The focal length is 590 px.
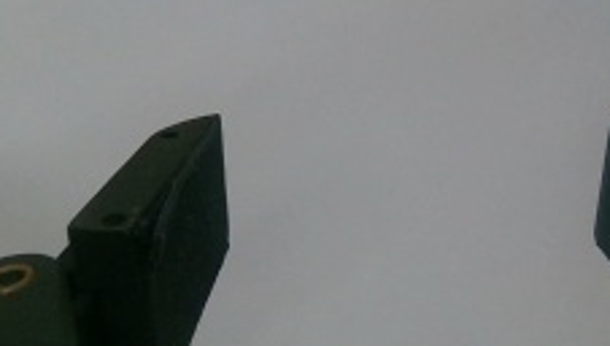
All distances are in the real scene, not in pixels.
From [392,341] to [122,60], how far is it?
0.636ft

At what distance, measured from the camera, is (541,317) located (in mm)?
246

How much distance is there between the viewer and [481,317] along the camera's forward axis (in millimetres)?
244

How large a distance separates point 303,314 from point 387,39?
0.175 m

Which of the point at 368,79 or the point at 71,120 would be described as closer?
the point at 71,120

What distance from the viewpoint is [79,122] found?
0.927ft

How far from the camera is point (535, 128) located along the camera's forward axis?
311mm

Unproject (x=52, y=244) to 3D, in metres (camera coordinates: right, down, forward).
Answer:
(-0.101, 0.029, 0.246)

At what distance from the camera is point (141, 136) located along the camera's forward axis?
28.2 cm

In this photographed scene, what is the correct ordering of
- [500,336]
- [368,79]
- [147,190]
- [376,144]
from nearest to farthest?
[147,190], [500,336], [376,144], [368,79]

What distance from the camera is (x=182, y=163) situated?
85mm

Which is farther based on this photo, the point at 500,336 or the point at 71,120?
the point at 71,120

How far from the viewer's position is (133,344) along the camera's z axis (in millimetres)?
75

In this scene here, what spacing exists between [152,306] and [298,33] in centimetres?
27.7

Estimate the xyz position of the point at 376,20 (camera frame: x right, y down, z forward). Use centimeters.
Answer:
(4.3, -9.2, 34.7)

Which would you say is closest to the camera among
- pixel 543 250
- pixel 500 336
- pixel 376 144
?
pixel 500 336

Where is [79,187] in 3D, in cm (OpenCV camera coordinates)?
(-9.7, 0.6, 26.3)

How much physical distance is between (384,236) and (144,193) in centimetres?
19.5

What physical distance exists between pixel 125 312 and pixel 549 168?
0.267 metres

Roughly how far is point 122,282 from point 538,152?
0.272 metres

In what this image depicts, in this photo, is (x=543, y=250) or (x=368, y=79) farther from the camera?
(x=368, y=79)

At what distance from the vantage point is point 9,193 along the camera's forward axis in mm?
259

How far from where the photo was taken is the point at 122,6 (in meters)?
0.330
